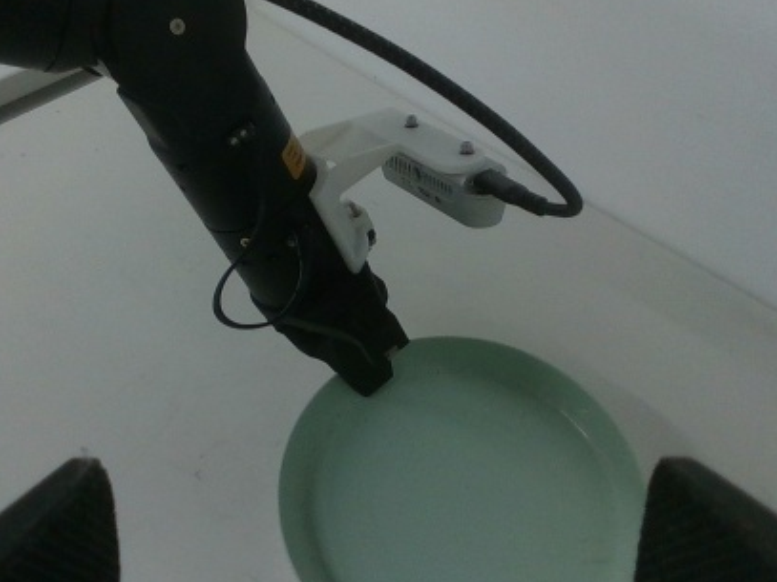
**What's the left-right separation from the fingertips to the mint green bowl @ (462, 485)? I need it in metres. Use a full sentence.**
The left/right gap between the gripper fingers and the mint green bowl @ (462, 485) measures 0.068 metres right.

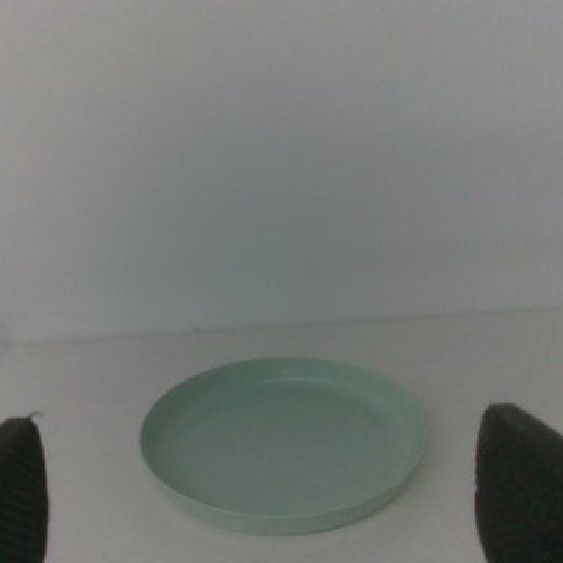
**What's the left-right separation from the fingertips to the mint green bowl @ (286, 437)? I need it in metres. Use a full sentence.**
The left/right gap between the gripper fingers and the mint green bowl @ (286, 437) measures 0.028 metres right.

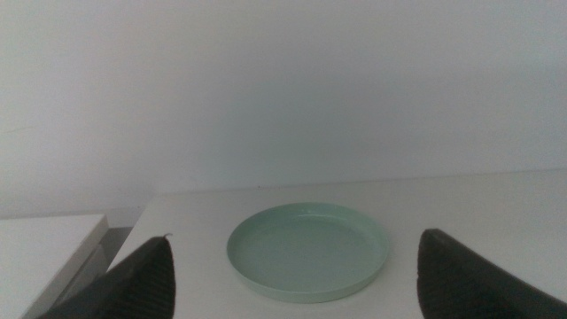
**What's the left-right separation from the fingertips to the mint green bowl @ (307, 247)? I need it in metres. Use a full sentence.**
The left/right gap between the gripper fingers and the mint green bowl @ (307, 247) measures 0.025 metres right.

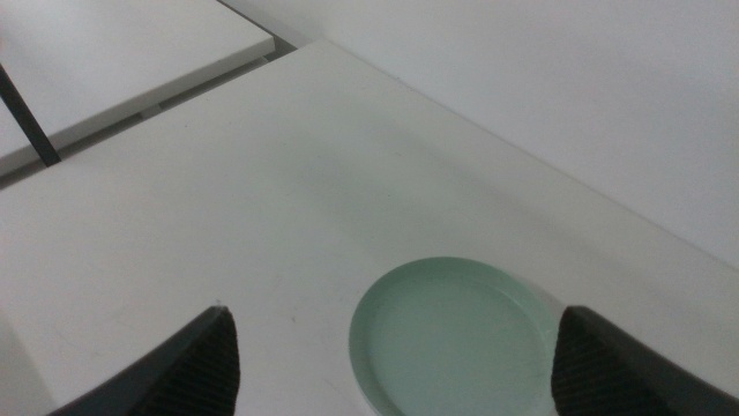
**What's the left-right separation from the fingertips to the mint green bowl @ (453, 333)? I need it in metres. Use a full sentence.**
The left/right gap between the gripper fingers and the mint green bowl @ (453, 333) measures 0.073 metres right.

